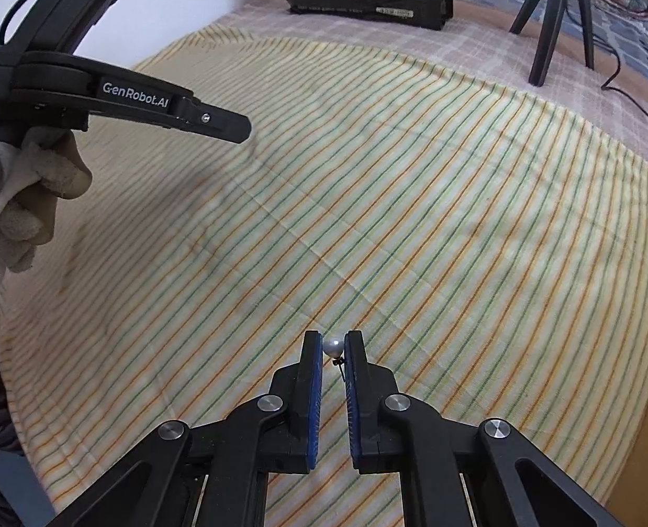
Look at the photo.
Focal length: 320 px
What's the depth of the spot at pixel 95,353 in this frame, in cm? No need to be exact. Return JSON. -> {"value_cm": 17}
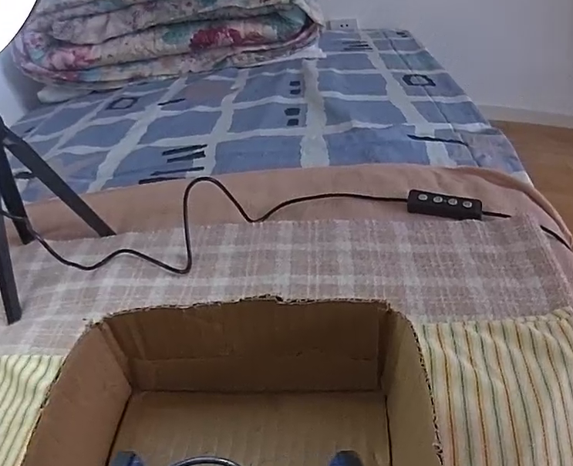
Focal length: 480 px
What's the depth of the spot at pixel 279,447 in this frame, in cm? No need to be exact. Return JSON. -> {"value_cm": 23}
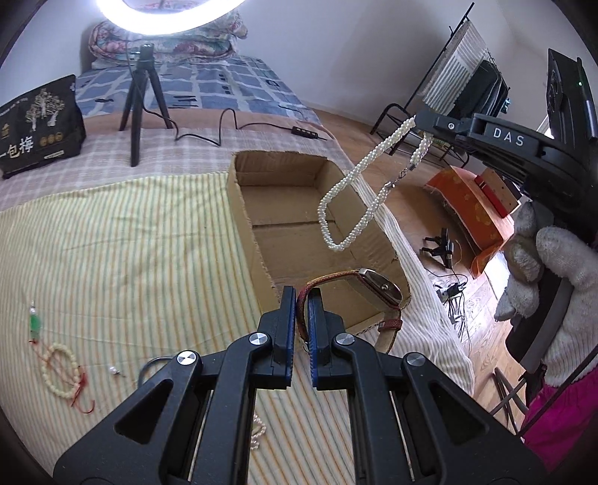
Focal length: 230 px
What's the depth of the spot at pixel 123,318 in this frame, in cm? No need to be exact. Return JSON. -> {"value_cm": 17}
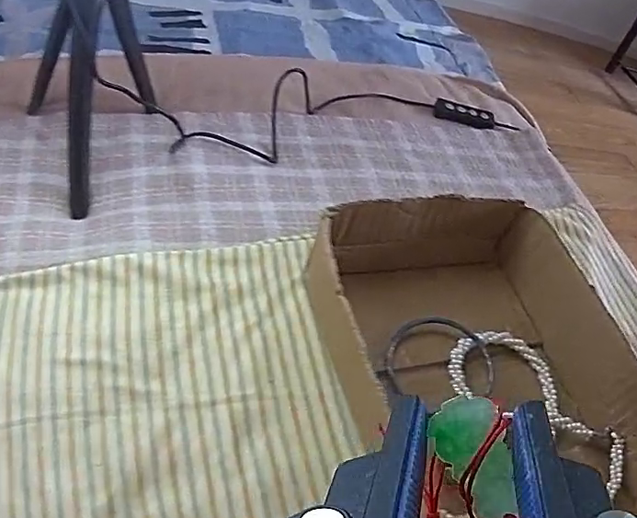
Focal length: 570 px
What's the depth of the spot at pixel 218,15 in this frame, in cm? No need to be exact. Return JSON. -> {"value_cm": 65}
